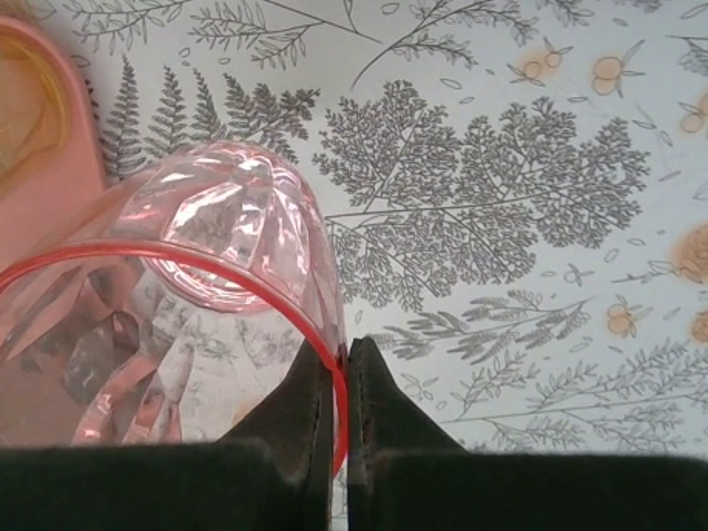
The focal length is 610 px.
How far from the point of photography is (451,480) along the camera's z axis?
0.03 metres

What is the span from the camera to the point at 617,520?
3.3 cm

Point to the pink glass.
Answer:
[151,303]

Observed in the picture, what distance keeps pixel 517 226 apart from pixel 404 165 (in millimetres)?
59

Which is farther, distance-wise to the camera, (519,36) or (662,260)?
(662,260)

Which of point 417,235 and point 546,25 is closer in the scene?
point 546,25

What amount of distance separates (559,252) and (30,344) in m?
0.22

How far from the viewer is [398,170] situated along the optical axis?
269 millimetres

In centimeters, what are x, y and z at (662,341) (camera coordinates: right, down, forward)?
(15.2, 3.8, 29.6)

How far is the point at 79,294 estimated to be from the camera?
0.493ft

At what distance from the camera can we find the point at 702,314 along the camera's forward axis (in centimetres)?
28.9

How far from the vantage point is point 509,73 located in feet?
0.82

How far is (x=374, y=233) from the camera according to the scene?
11.10 inches

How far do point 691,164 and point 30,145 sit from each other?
27.1 centimetres

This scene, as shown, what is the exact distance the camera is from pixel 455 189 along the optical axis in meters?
0.27

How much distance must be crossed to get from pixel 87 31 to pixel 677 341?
30.5 centimetres

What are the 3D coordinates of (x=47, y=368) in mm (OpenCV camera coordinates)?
(-74, 25, 145)

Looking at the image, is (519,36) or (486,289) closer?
(519,36)
